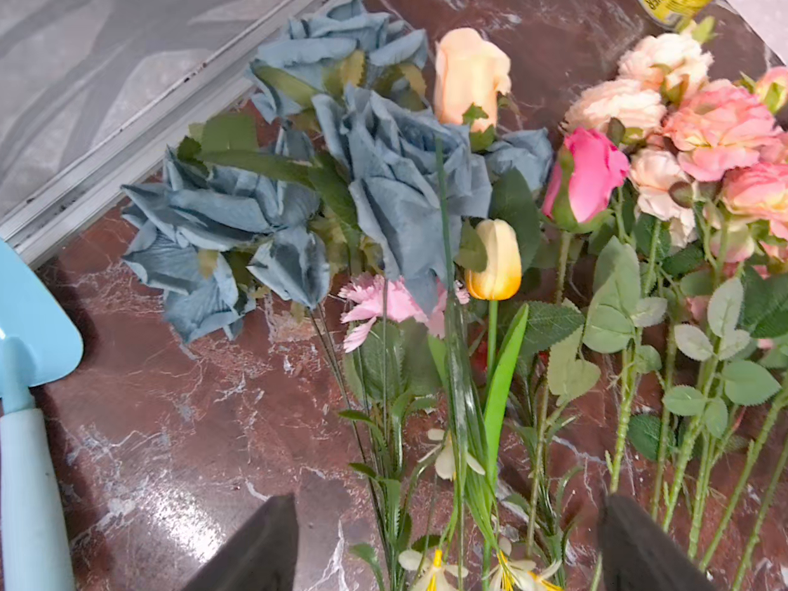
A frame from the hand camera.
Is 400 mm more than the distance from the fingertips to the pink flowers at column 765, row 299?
Yes
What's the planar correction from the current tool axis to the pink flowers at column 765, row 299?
Right 227 mm; down 64 mm
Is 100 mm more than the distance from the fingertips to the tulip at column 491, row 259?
No
